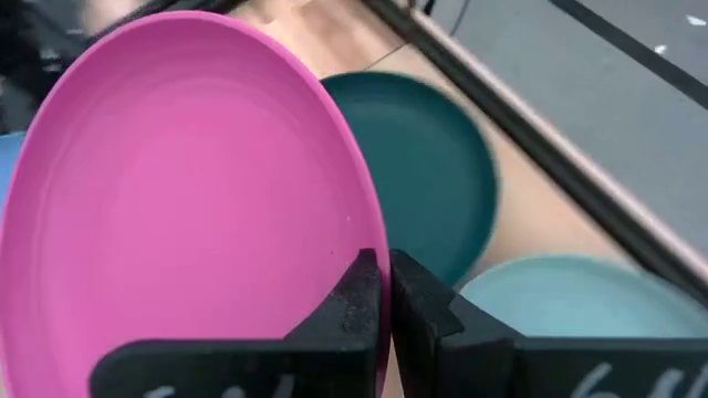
distance camera the spot at 535,76
Use cm.
=> 133.2
The spot at 180,283 and the spot at 535,76: distance in cm?
=> 149.3
What's the z-distance of the spot at 398,278 from the camera in cm?
=> 8.7
Between the spot at 668,155 and the spot at 628,112, what's the distance in cm?
=> 18.9
Checking: how far is the spot at 180,283 from my camera right now in cm?
=> 14.8
